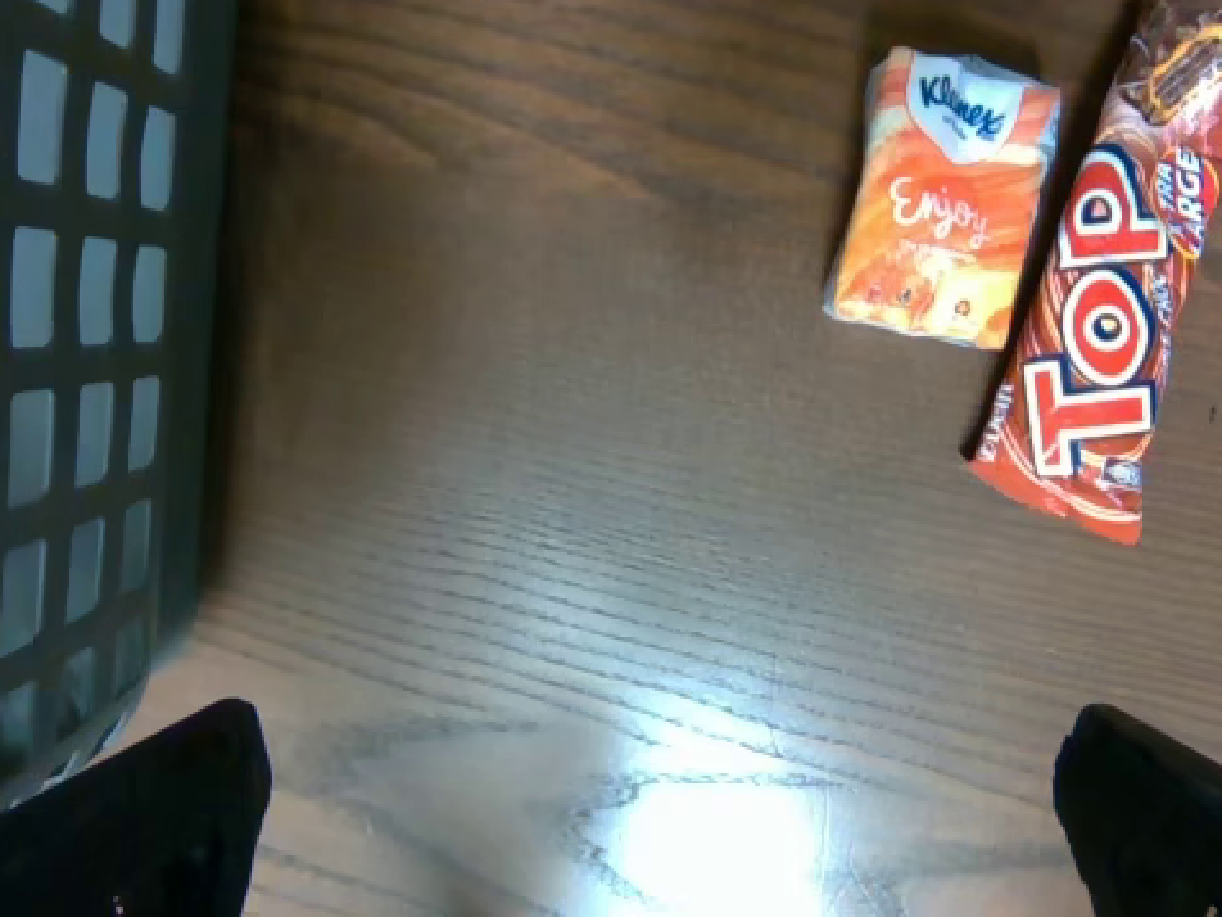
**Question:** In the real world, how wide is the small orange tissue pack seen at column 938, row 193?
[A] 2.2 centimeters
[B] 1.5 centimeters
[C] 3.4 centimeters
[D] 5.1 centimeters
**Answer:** D

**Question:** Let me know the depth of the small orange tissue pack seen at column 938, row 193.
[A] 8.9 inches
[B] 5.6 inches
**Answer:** A

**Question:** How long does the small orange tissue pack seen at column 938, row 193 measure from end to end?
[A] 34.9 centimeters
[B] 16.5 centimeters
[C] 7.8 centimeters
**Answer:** C

